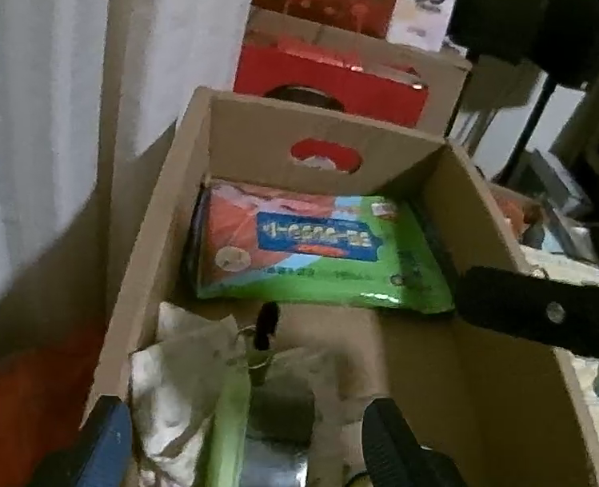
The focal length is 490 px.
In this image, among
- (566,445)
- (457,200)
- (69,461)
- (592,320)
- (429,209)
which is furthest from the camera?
(429,209)

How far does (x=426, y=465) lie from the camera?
8.7 centimetres

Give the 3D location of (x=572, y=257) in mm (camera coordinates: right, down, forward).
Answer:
(510, 16, 821)

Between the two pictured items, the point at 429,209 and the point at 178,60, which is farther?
the point at 429,209

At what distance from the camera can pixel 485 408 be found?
29.7cm

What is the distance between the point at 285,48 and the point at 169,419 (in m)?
0.550

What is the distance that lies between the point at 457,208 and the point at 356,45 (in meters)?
0.407

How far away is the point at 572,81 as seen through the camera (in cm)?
91.8

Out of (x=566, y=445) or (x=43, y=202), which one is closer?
(x=566, y=445)

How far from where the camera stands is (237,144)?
1.386 feet

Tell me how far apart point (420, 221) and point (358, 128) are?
0.328 feet

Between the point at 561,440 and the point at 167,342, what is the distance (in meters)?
0.208

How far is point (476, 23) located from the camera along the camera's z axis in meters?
0.785

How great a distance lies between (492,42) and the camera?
80.1cm

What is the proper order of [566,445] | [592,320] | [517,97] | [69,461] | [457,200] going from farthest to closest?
[517,97] → [457,200] → [566,445] → [592,320] → [69,461]

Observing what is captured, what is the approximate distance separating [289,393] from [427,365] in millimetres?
151

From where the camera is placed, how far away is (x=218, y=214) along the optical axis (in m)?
0.386

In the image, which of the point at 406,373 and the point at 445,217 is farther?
the point at 445,217

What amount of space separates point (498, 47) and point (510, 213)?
1.002 feet

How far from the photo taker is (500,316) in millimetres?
138

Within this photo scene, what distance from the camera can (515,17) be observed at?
75.7cm

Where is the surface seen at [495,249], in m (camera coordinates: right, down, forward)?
(0.138, 0.003, 0.329)

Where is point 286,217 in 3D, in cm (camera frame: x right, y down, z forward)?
(-1.0, -2.1, 40.2)
